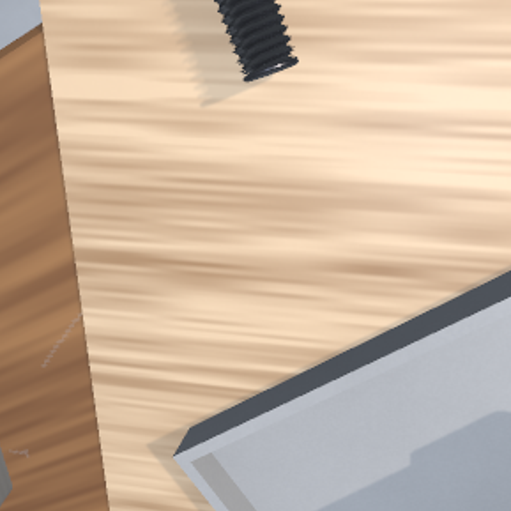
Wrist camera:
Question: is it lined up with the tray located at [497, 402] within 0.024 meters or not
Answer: No

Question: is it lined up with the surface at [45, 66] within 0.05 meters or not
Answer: No

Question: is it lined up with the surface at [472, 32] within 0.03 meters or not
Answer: No

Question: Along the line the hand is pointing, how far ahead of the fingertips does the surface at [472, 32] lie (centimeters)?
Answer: 3.3 centimeters

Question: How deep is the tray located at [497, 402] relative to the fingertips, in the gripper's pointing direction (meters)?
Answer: 0.024 meters

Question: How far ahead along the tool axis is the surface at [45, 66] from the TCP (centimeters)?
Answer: 4.4 centimeters

